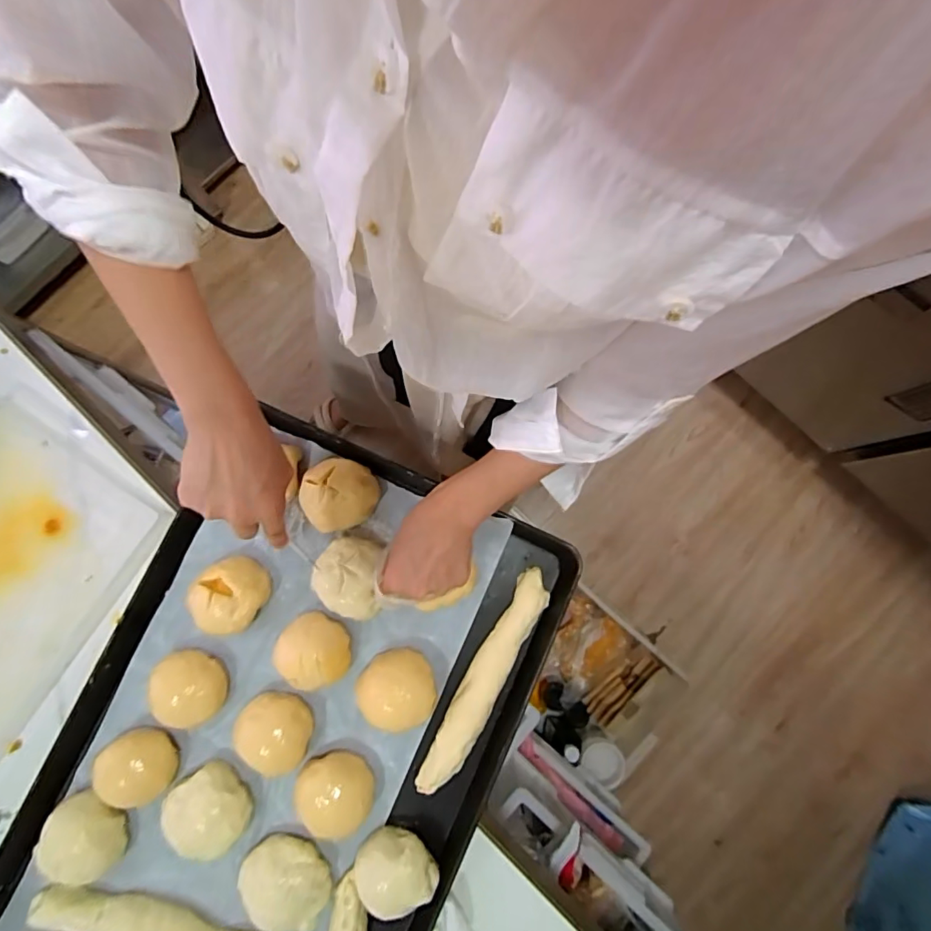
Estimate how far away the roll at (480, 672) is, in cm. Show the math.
Opposite edges: (540, 569), (424, 795)
True span ≈ 25.5 cm
Span in pixels = √((540 - 424)² + (795 - 569)²) = 254 px
Focal length ≈ 510 px
Distance = focal length · true span / span in pixels = 510 · 25.5 / 254 = 51.2 cm
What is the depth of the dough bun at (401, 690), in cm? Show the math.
Opposite edges: (396, 648), (396, 733)
True span ≈ 8.4 cm
Span in pixels = 733 - 648 = 85 px
Distance = focal length · true span / span in pixels = 510 · 8.4 / 85 = 50.4 cm
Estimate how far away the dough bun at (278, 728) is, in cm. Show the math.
Opposite edges: (273, 690), (273, 777)
True span ≈ 8.4 cm
Span in pixels = 777 - 690 = 87 px
Distance = focal length · true span / span in pixels = 510 · 8.4 / 87 = 49.2 cm
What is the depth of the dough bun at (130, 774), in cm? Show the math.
Opposite edges: (92, 768), (178, 768)
True span ≈ 8.4 cm
Span in pixels = 178 - 92 = 86 px
Distance = focal length · true span / span in pixels = 510 · 8.4 / 86 = 49.8 cm
